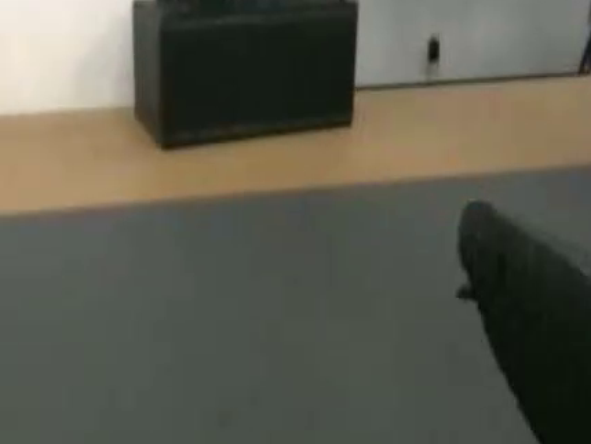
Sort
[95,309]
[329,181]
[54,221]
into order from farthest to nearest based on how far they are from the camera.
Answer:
1. [329,181]
2. [54,221]
3. [95,309]

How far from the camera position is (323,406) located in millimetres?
320

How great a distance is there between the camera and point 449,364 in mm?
356

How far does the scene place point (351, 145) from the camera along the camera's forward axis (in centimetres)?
65.1

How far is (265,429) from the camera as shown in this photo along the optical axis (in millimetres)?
304

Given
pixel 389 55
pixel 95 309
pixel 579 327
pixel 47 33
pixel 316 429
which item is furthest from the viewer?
pixel 389 55

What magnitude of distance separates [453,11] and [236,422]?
9.976ft

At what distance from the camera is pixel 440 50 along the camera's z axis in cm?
319.7

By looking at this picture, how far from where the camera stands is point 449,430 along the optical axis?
31.4 centimetres

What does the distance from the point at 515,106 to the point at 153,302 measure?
52.6 cm

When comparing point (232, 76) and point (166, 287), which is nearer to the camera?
point (166, 287)

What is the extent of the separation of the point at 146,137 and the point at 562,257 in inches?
22.54

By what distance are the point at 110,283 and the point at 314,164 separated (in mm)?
241

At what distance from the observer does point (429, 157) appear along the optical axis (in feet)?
2.06

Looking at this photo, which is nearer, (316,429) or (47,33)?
(316,429)

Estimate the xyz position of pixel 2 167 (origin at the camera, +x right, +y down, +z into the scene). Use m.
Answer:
(-0.264, -0.037, 0.567)

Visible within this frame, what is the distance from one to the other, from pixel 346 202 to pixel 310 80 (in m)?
0.17

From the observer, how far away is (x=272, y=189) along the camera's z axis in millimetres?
544

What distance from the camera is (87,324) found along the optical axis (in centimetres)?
36.0

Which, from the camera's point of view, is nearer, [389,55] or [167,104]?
[167,104]

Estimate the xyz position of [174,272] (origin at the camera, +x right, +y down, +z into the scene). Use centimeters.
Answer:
(-7.7, 2.4, 41.7)

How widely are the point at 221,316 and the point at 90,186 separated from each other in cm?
20.5

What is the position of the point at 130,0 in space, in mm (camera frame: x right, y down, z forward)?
(-184, -186, 725)
